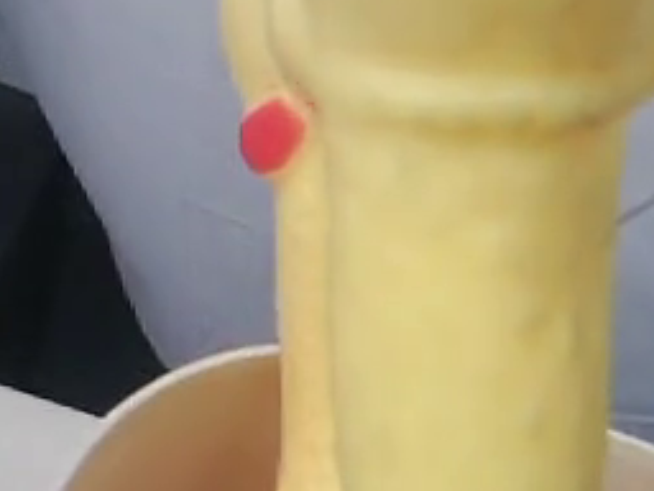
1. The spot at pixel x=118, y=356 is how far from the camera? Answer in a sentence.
The distance between the lens and the spot at pixel x=118, y=356 is 0.77 m.
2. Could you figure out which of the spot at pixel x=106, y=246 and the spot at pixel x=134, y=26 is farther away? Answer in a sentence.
Given the spot at pixel x=106, y=246 and the spot at pixel x=134, y=26, the farther one from the lens is the spot at pixel x=106, y=246.
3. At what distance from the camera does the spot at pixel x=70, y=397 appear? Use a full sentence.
The camera's distance to the spot at pixel x=70, y=397 comes out to 0.74 m.
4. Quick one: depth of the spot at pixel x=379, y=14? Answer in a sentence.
The range from the camera to the spot at pixel x=379, y=14 is 0.08 m.
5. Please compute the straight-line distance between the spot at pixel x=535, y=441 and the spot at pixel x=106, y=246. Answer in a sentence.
The distance of the spot at pixel x=535, y=441 from the spot at pixel x=106, y=246 is about 0.68 m.
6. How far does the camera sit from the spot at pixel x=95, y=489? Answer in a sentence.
In camera coordinates, the spot at pixel x=95, y=489 has a depth of 0.21 m.
